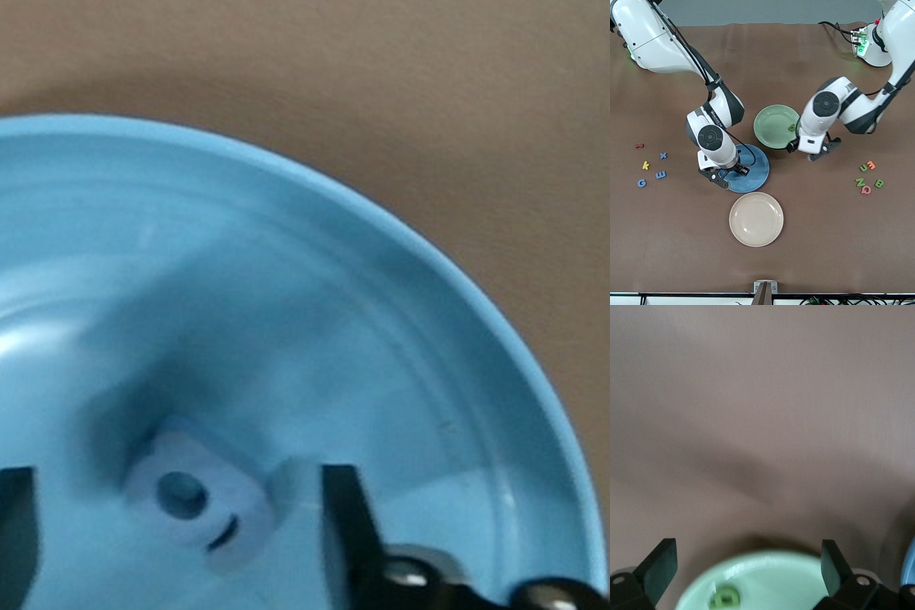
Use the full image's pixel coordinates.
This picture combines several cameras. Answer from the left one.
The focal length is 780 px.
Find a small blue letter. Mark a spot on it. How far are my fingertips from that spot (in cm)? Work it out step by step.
Where the fingertips would meet: pixel (176, 500), depth ≈ 16.4 cm
Small blue letter: pixel (193, 496), depth ≈ 16.7 cm
Forward = object depth - fingertip depth = 16.7 - 16.4 = 0.3 cm
Right of the fingertips ≈ 0.4 cm
Down from the fingertips ≈ 0.0 cm
Distance = √(forward² + right² + down²) = √(0.3² + 0.4² + 0.0²) = 0.5 cm
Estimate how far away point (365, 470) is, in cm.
16.7
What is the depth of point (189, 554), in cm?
17.4
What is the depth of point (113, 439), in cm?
17.0
